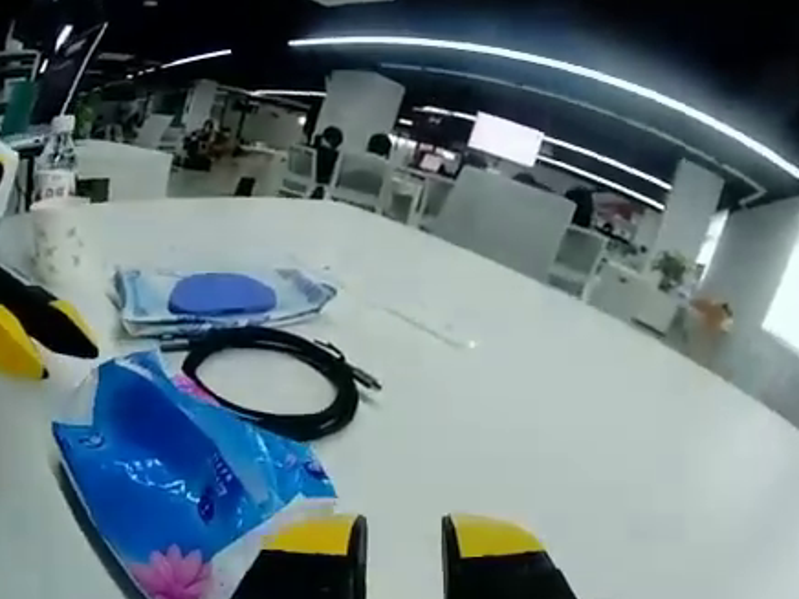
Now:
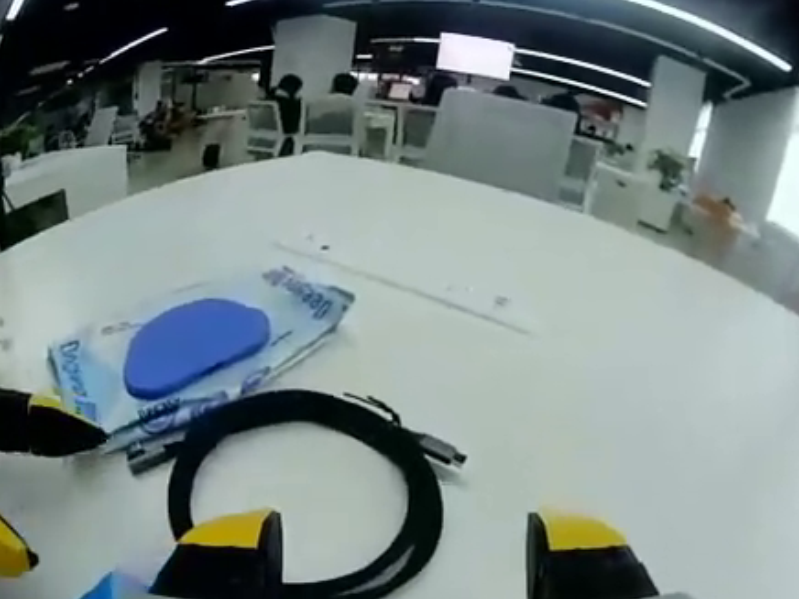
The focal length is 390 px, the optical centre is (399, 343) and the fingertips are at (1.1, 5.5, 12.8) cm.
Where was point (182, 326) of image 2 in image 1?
[213, 283]
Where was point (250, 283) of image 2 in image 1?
[267, 272]
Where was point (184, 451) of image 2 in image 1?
[198, 347]
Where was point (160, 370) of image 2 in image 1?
[194, 302]
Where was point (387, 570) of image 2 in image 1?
[312, 424]
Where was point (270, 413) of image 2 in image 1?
[260, 340]
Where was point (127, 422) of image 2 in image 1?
[167, 320]
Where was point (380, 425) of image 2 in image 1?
[330, 360]
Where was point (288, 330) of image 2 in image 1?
[288, 304]
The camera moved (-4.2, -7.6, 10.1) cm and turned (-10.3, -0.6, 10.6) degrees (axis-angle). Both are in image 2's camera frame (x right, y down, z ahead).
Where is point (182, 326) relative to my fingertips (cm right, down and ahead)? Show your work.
Same point in image 1: (213, 283)
Lens distortion: large, but it mostly cancels out here
With the camera's turn undone = (213, 283) rotated by (10.3, 0.6, -10.6) degrees = (197, 246)
Parallax in y = 246 − 326 = -80 px
Pixels from centre = 246 − 343 = -97 px
Depth = (focal length × move down − pixels from centre × move ahead) ÷ parallax = (390 × (-7.6) − (-97) × 10.1) ÷ (-80) = (-2964 − (-979.7)) ÷ (-80) = -1984.3 ÷ (-80) = 24.8 cm
Right of the camera ≈ -15.6 cm
Down from the camera ≈ -1.2 cm
Offset = (right, down, depth) − fingertips = (-15.6, -1.2, 24.8) − (1.1, 5.5, 12.8) = (-16.7, -6.7, 12.0) cm
Between the fingers? no
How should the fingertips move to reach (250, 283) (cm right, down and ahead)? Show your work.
Same point in image 1: (267, 272)
Lens distortion: small
With the camera's turn undone = (267, 272) rotated by (10.3, 0.6, -10.6) degrees = (248, 224)
Parallax in y = 224 − 283 = -59 px
Pixels from centre = 224 − 343 = -119 px
Depth = (focal length × move down − pixels from centre × move ahead) ÷ parallax = (390 × (-7.6) − (-119) × 10.1) ÷ (-59) = (-2964 − (-1201.9)) ÷ (-59) = -1762.1 ÷ (-59) = 29.9 cm
Right of the camera ≈ -12.2 cm
Down from the camera ≈ -5.0 cm
Offset = (right, down, depth) − fingertips = (-12.2, -5.0, 29.9) − (1.1, 5.5, 12.8) = (-13.3, -10.5, 17.1) cm
Between the fingers? no
